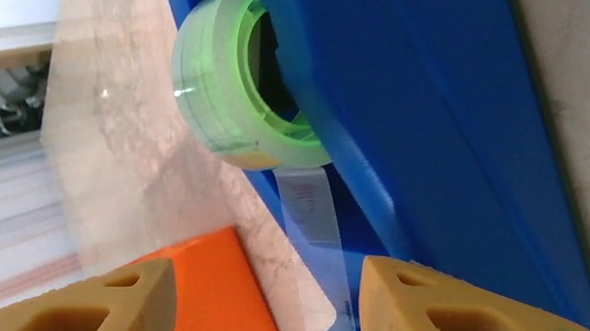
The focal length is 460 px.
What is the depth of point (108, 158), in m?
0.491
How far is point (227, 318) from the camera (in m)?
0.249
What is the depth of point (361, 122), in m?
0.086
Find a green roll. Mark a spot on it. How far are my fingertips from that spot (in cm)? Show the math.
Where the fingertips would meet: at (269, 277), depth ≈ 9.4 cm
Green roll: at (224, 108), depth ≈ 8.9 cm
Ahead = object depth - fingertip depth = 8.9 - 9.4 = -0.5 cm
Right of the fingertips ≈ -0.9 cm
Down from the fingertips ≈ -3.5 cm
Total distance = √(ahead² + right² + down²) = √((-0.5)² + (-0.9)² + (-3.5)²) = 3.6 cm
